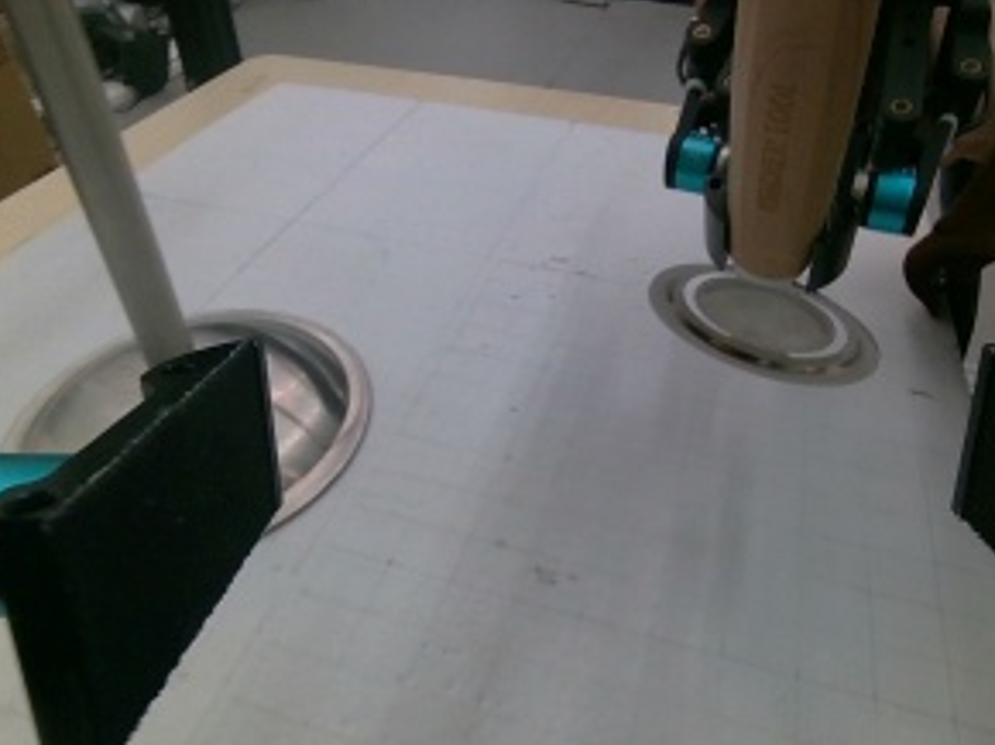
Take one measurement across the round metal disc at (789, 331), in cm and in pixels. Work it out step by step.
Actual span ≈ 11.4 cm
Endpoints: (653, 298), (876, 353)
Span in the image = √((876 - 653)² + (353 - 298)²) = 230 px
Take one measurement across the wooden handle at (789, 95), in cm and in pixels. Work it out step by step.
Actual span ≈ 2.3 cm
Endpoints: (733, 90), (856, 102)
Span in the image = √((856 - 733)² + (102 - 90)²) = 124 px
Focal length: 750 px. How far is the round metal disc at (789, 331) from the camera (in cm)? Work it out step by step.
Depth = focal length × actual span / span in the image = 750 × 11.4 / 230 = 37.2 cm
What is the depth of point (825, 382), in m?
0.35
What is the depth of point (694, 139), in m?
0.20
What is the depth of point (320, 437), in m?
0.31
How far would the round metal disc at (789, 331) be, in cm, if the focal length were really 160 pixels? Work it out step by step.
Depth = focal length × actual span / span in the image = 160 × 11.4 / 230 = 7.9 cm
